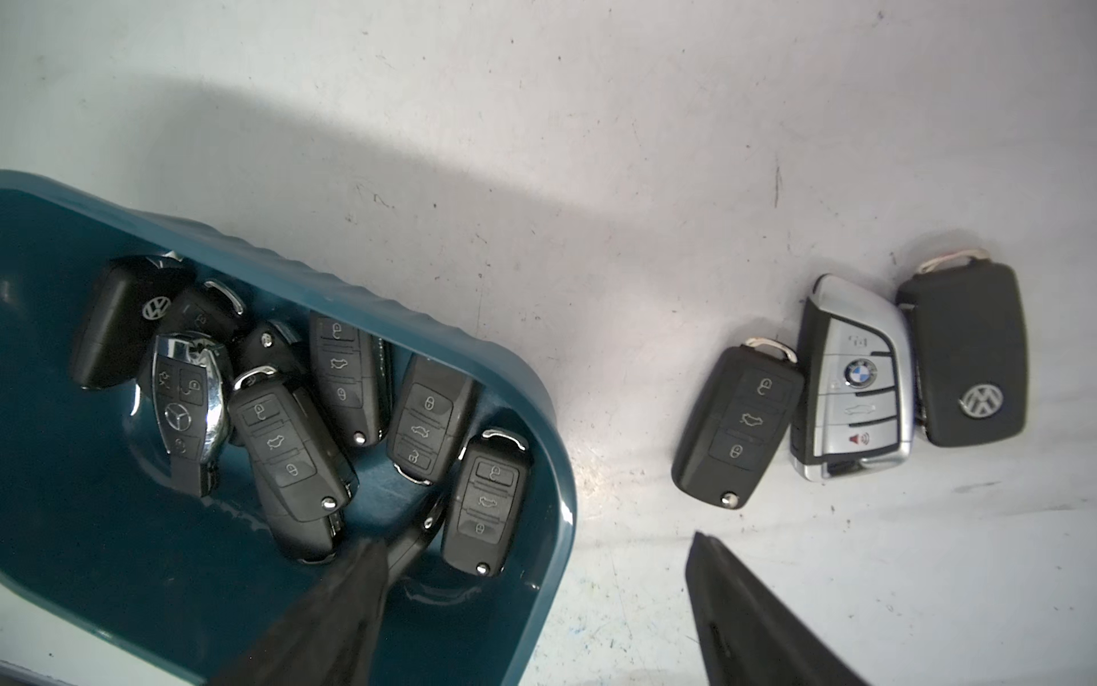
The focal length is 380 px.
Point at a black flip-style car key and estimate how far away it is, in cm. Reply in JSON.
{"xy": [440, 394], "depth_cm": 16.3}
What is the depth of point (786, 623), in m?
0.07
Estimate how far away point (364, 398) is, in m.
0.17
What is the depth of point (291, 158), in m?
0.17
